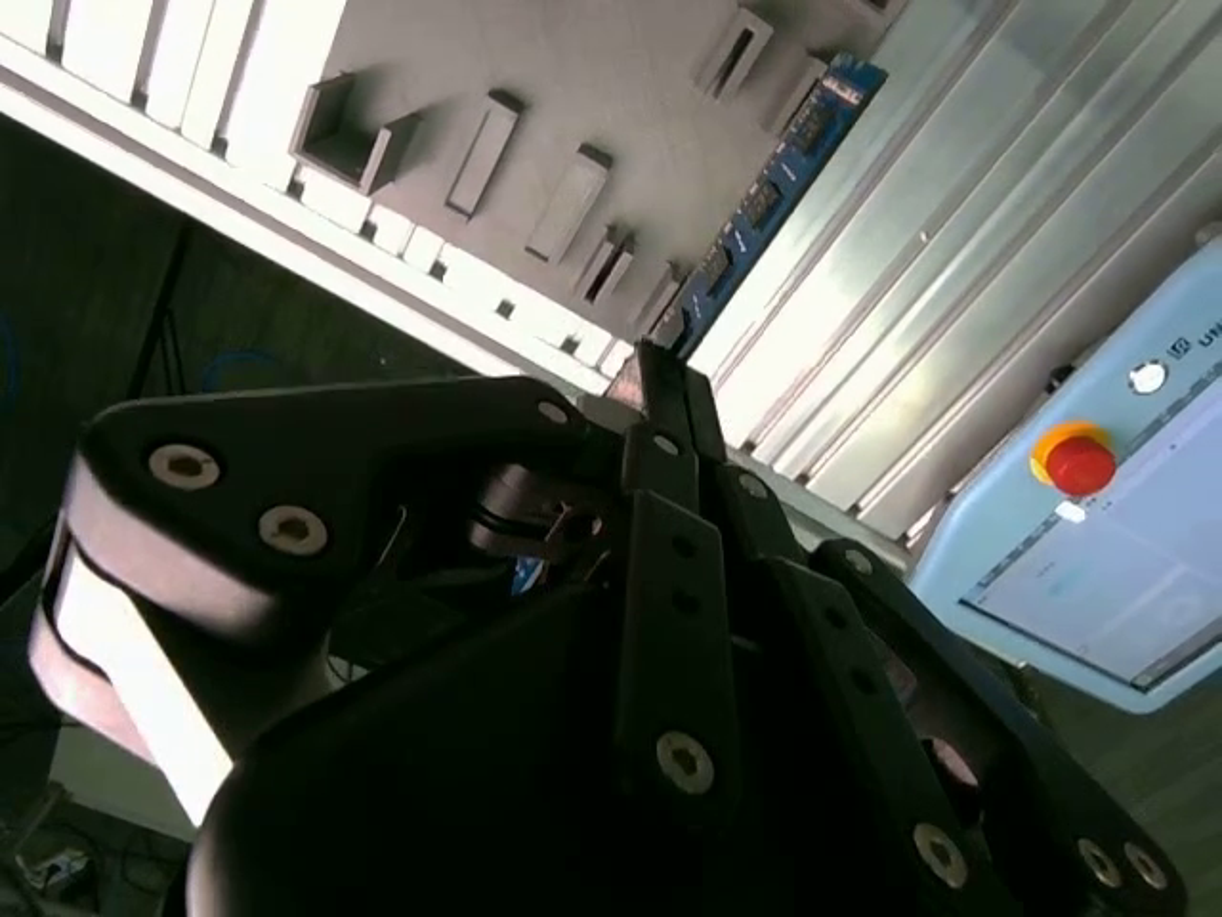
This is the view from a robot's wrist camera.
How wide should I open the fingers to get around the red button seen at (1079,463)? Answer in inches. Around 1.1 in, I'd say.
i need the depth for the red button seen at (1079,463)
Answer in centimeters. The red button seen at (1079,463) sits about 36.2 cm away.
